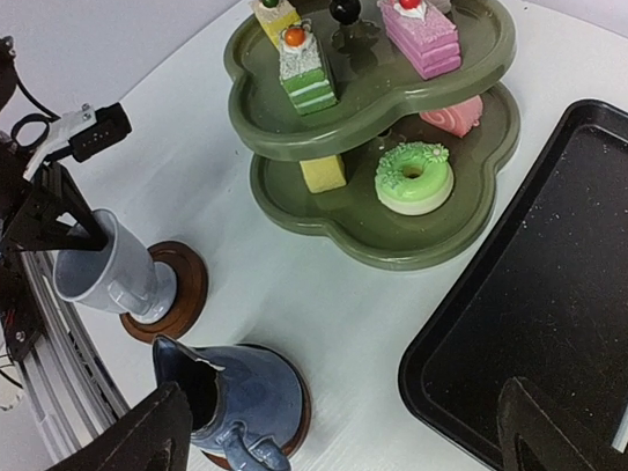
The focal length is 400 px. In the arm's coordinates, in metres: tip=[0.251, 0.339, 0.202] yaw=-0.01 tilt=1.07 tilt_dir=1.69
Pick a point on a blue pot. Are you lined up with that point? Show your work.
Blue pot: pixel (246, 397)
Going straight down, the gripper lands at: (409, 427)
Offset right in the picture ≈ -0.094 m
Offset up in the picture ≈ 0.018 m
Picture right, in the arm's axes = (cos(yaw), sin(yaw)) = (cos(-0.01), sin(-0.01)) = (1.000, -0.010)
Picture up, in the arm's axes = (-sin(yaw), cos(yaw)) = (0.010, 1.000)
Move = offset right · picture right + offset up · picture up = -0.094 · (1.000, -0.010) + 0.018 · (0.010, 1.000) = (-0.094, 0.019) m
New position = tip + move = (0.251, 0.339) + (-0.094, 0.019) = (0.157, 0.358) m
Length of the move = √((-0.094)² + 0.019²) = 0.096 m
Lined up (within 0.02 m)? 0.096 ≥ 0.02, so no
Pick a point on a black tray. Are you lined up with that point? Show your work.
Black tray: pixel (540, 276)
Going straight down, the gripper lands at: (409, 427)
Offset right in the picture ≈ 0.117 m
Offset up in the picture ≈ 0.106 m
Picture right, in the arm's axes = (cos(yaw), sin(yaw)) = (cos(-0.01), sin(-0.01)) = (1.000, -0.010)
Picture up, in the arm's axes = (-sin(yaw), cos(yaw)) = (0.010, 1.000)
Move = offset right · picture right + offset up · picture up = 0.117 · (1.000, -0.010) + 0.106 · (0.010, 1.000) = (0.118, 0.105) m
New position = tip + move = (0.251, 0.339) + (0.118, 0.105) = (0.369, 0.444) m
Length of the move = √(0.118² + 0.105²) = 0.158 m
Lined up (within 0.02 m)? 0.158 ≥ 0.02, so no
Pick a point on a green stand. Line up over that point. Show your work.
Green stand: pixel (366, 96)
Going straight down, the gripper lands at: (409, 427)
Offset right in the picture ≈ 0.001 m
Offset up in the picture ≈ 0.191 m
Picture right, in the arm's axes = (cos(yaw), sin(yaw)) = (cos(-0.01), sin(-0.01)) = (1.000, -0.010)
Picture up, in the arm's axes = (-sin(yaw), cos(yaw)) = (0.010, 1.000)
Move = offset right · picture right + offset up · picture up = 0.001 · (1.000, -0.010) + 0.191 · (0.010, 1.000) = (0.003, 0.191) m
New position = tip + move = (0.251, 0.339) + (0.003, 0.191) = (0.254, 0.530) m
Length of the move = √(0.003² + 0.191²) = 0.191 m
Lined up to begin with (within 0.02 m)? 0.191 ≥ 0.02, so no
